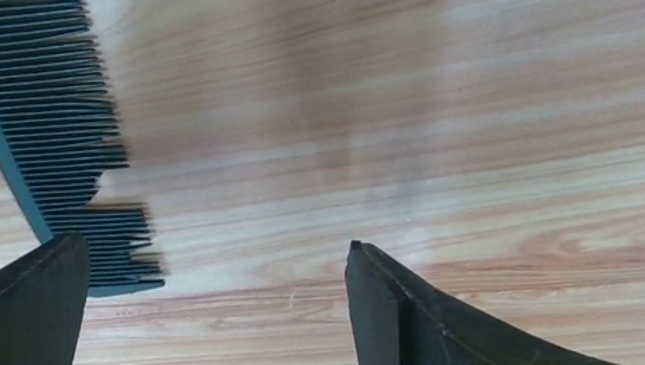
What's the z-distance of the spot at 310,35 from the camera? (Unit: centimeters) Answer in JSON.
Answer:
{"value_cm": 13.3}
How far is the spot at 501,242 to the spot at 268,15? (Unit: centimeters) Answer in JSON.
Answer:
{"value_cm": 9.2}
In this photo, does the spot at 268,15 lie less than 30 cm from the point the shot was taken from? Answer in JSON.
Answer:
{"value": true}
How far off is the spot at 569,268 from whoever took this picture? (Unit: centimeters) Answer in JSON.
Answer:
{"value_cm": 18.1}
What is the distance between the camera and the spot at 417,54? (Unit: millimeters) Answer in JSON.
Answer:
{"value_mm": 137}
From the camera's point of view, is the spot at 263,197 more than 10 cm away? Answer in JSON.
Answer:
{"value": true}
